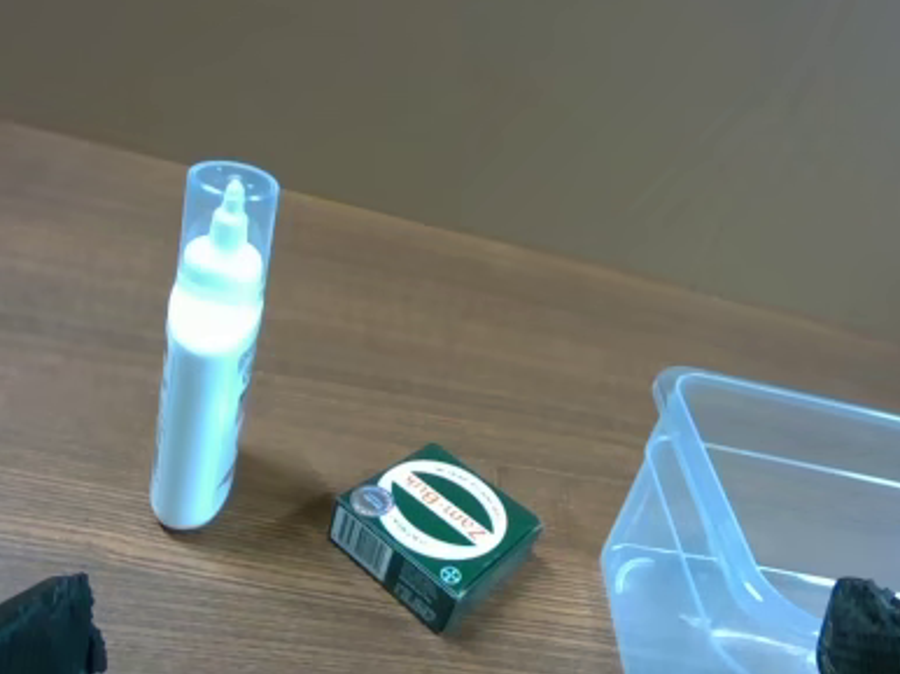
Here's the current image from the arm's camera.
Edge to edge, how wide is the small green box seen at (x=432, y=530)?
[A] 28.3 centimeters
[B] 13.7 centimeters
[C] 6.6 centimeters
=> C
